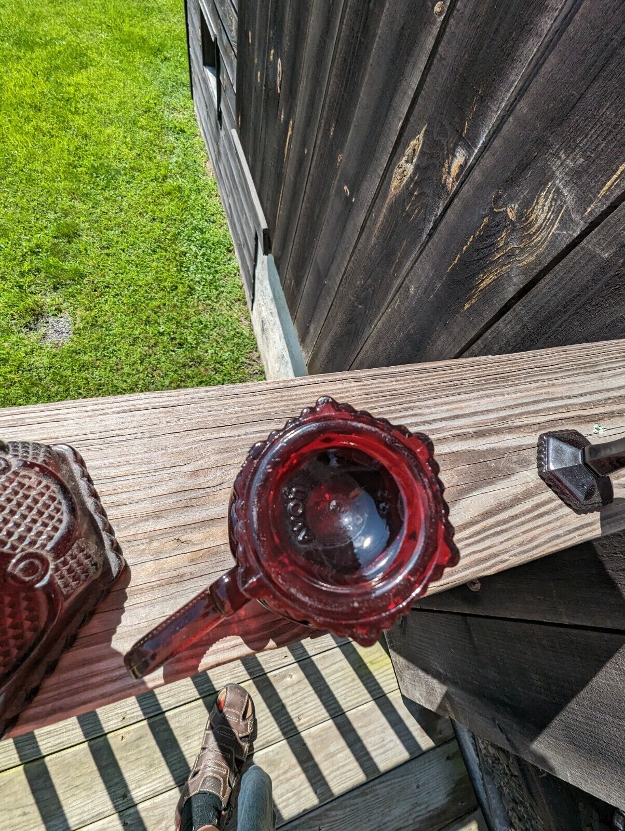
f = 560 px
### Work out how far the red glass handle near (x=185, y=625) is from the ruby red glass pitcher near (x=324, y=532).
7.1cm

